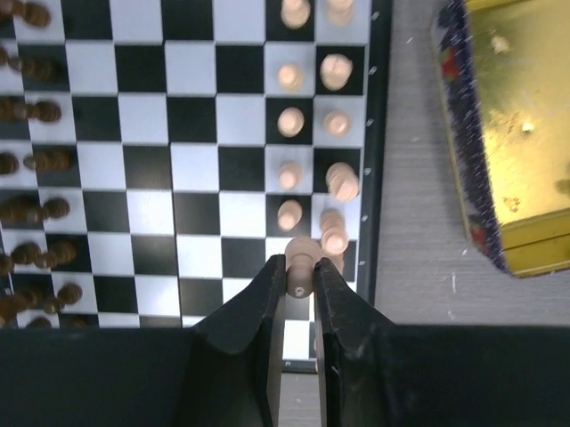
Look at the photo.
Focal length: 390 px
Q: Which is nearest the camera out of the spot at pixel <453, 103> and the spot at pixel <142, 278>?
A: spot at pixel <453, 103>
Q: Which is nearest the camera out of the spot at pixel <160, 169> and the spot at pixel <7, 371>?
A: spot at pixel <7, 371>
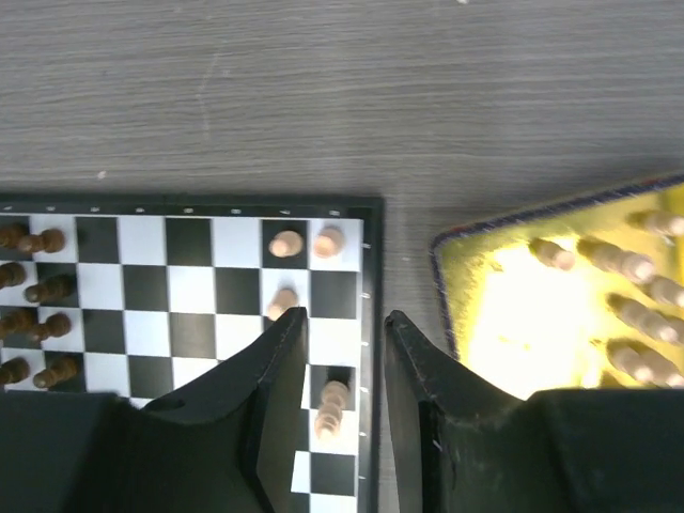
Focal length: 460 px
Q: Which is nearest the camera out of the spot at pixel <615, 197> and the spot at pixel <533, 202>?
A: spot at pixel <615, 197>
